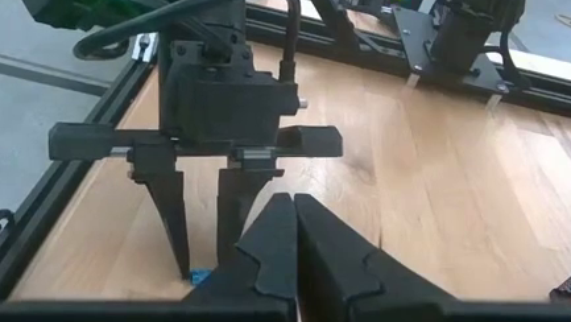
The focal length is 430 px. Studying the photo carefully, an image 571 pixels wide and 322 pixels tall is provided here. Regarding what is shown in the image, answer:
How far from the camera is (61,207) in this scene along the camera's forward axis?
0.292m

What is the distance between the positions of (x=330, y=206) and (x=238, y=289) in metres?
0.298

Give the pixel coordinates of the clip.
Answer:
[201,273]

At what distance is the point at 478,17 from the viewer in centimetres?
50.0

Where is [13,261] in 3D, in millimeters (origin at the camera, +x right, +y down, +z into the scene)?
(-165, 61, 248)

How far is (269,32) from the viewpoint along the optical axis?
533mm

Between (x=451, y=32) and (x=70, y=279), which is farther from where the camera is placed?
(x=451, y=32)

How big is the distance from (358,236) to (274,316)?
0.051 m

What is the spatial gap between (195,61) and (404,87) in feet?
1.177

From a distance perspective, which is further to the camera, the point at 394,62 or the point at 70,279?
the point at 394,62

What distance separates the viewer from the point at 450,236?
364 mm

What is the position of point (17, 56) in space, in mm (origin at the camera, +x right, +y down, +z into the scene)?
(-1165, -456, 1758)

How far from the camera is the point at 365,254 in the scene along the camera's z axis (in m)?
0.076

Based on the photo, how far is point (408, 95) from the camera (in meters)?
0.527

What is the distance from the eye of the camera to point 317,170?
1.265ft

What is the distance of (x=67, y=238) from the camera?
0.274m

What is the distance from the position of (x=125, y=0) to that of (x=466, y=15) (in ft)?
1.371

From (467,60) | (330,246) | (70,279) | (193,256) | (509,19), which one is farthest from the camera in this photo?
(467,60)
